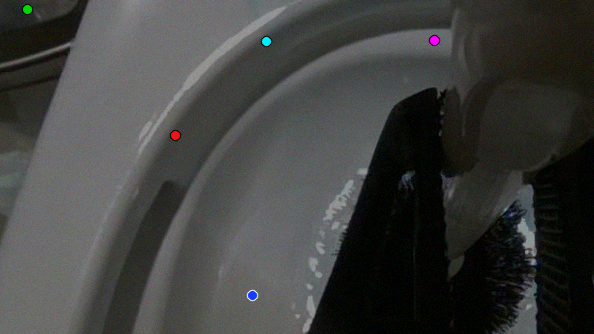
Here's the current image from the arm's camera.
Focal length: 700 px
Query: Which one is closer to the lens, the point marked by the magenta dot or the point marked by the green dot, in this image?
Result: The point marked by the magenta dot.
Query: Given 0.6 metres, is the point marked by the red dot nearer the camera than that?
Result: Yep.
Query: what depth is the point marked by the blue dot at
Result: 0.421 metres.
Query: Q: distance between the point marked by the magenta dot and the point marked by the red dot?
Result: 0.144 metres.
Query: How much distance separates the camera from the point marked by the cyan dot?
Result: 0.326 metres.
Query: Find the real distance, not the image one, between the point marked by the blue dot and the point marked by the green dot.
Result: 0.270 metres.
